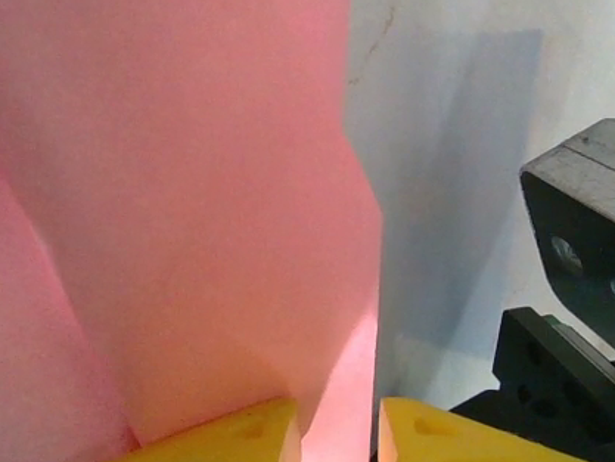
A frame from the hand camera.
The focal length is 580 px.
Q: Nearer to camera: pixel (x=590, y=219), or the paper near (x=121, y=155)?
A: paper near (x=121, y=155)
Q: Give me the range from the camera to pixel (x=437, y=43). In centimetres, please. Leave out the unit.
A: 14.5
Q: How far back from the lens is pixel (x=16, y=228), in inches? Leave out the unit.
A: 2.5
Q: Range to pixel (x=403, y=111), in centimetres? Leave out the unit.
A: 13.6
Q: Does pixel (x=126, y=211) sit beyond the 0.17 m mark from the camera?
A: no
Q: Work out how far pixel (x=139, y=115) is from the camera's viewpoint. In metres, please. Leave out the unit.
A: 0.074
